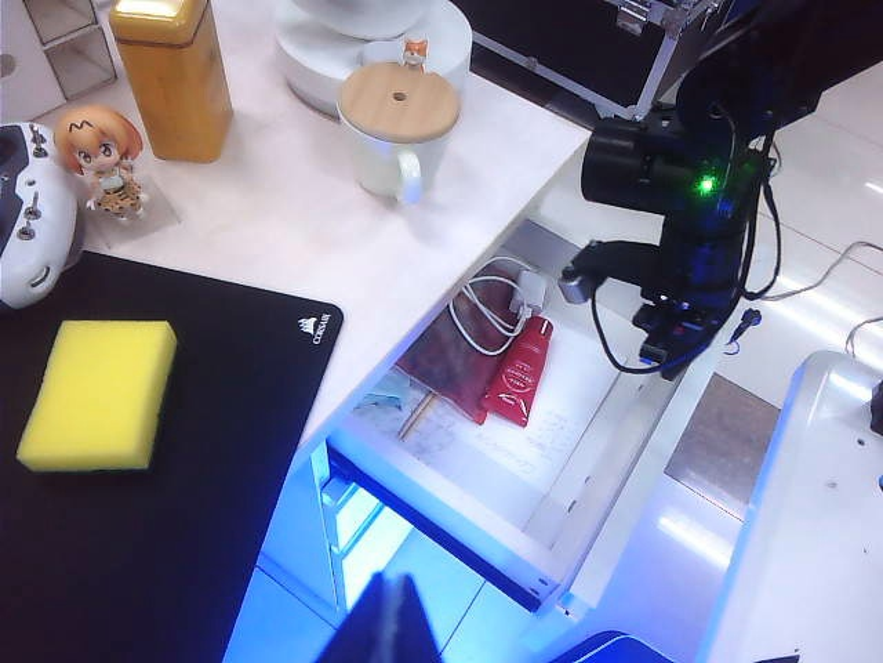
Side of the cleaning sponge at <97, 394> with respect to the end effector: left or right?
Left
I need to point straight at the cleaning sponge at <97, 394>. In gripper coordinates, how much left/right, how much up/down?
Left 8.6 inches, down 5.8 inches
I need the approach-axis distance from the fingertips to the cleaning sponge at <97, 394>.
10.3 inches
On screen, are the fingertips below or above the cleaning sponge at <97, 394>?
Below
